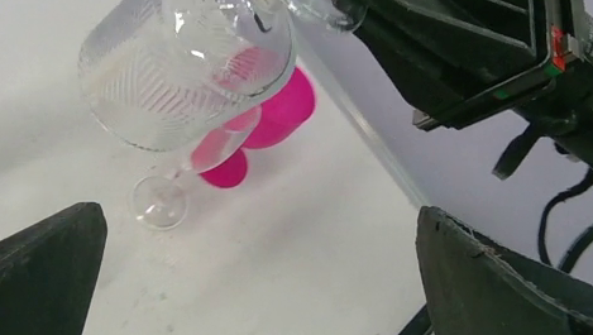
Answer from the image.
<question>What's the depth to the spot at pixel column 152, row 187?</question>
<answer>24.5in, roughly.</answer>
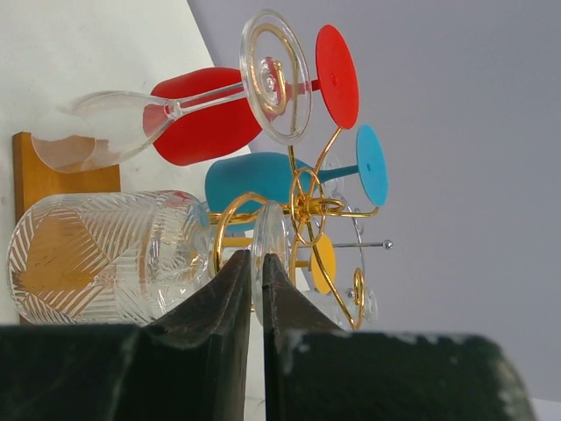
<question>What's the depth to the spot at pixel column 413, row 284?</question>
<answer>34.0in, roughly.</answer>
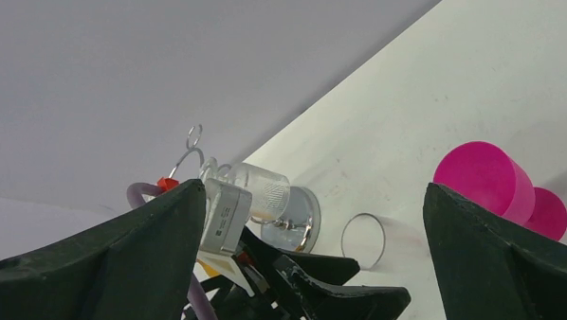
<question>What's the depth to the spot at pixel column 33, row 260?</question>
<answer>3.2in, roughly.</answer>
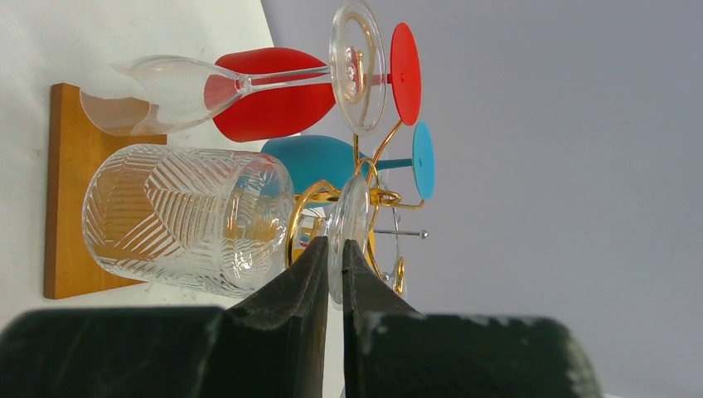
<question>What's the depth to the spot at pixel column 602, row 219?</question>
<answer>25.9in, roughly.</answer>
